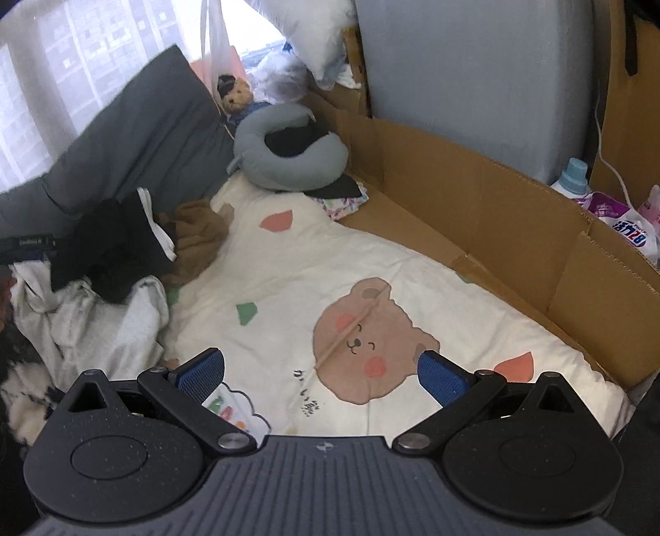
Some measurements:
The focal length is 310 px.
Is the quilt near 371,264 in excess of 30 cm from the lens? yes
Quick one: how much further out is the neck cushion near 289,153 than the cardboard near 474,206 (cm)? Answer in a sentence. The distance from the camera to the neck cushion near 289,153 exceeds that to the cardboard near 474,206 by 18.3 cm.
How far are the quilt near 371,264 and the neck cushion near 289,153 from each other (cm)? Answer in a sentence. From the quilt near 371,264 to the neck cushion near 289,153 it is 34.5 cm.
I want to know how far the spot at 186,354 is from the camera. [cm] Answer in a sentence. The picture puts the spot at 186,354 at a depth of 52.2 cm.
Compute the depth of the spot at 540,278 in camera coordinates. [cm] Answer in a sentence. The z-distance from the camera to the spot at 540,278 is 42.9 cm.
